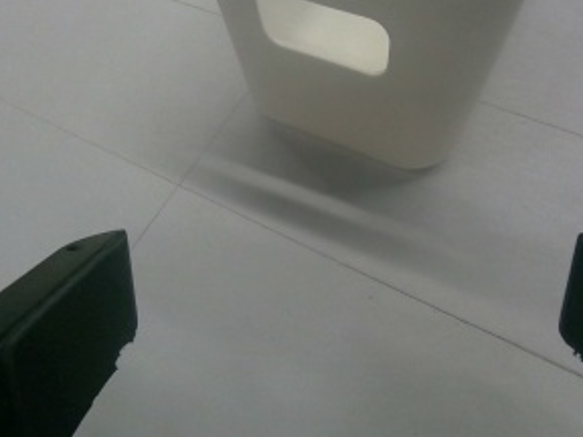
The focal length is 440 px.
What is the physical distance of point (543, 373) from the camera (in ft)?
0.457

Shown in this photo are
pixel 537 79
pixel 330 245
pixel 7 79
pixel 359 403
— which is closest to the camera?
pixel 359 403

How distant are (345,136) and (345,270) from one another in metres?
0.051

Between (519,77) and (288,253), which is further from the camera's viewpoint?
(519,77)

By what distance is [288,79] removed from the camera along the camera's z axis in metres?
0.153

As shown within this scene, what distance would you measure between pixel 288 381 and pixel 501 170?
11.5 centimetres

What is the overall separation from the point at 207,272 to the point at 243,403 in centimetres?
4.9

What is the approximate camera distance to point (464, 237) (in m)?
0.162

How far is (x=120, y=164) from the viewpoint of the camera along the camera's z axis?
19.3 centimetres

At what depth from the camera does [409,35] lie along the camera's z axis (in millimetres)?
110

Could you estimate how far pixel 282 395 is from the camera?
14.5 cm

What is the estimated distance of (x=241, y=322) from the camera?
0.516 ft

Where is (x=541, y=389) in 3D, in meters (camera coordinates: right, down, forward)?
(0.080, 0.055, 0.137)

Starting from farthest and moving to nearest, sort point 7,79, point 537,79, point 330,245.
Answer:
point 7,79 > point 537,79 > point 330,245

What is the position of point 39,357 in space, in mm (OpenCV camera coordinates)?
(-36, 20, 63)

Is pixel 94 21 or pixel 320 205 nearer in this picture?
pixel 320 205

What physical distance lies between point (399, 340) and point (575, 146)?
10.8cm

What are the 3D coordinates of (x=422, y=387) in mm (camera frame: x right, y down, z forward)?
(43, 55, 141)

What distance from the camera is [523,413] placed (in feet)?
0.442

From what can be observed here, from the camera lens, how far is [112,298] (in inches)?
3.31

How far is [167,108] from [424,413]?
165mm

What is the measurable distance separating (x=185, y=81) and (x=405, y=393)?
6.50 inches

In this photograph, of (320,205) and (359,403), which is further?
(320,205)
